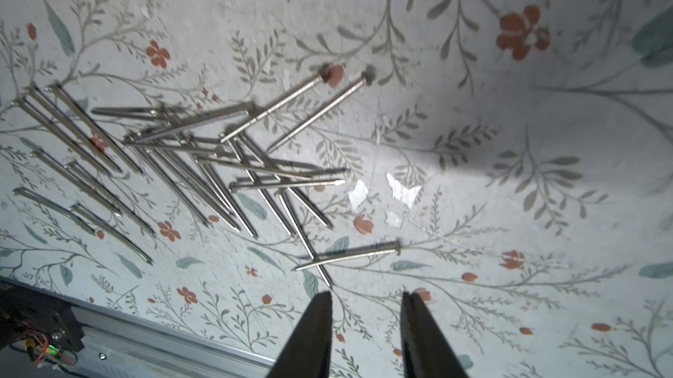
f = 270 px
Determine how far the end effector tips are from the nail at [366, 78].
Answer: around 89 mm
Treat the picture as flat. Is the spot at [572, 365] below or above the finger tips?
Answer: below
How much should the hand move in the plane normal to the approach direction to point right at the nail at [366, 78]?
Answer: 3 mm left, 61 mm up
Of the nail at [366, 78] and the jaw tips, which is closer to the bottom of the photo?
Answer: the jaw tips
